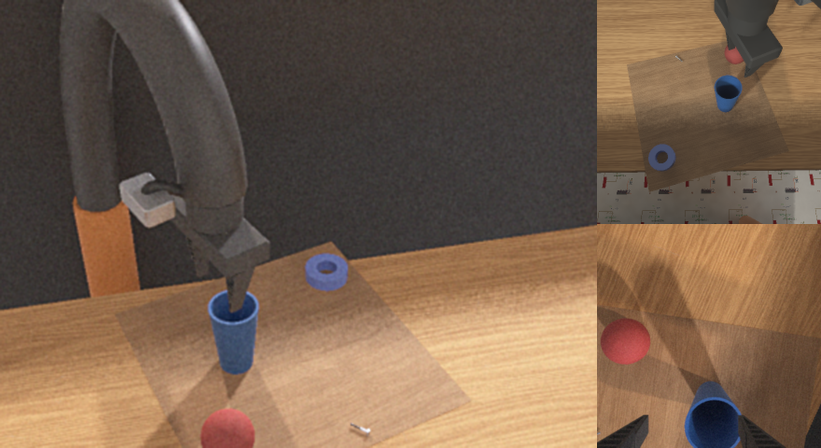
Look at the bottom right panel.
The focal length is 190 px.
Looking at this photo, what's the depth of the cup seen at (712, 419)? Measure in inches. Around 11.2 in.
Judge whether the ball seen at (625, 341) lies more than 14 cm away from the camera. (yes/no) Yes.
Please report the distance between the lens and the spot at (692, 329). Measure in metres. Around 0.318 m.
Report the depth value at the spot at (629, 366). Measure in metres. Around 0.316 m.
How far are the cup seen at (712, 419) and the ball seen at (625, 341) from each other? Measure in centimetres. Around 16.5 cm.
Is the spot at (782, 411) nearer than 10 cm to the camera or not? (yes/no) No.
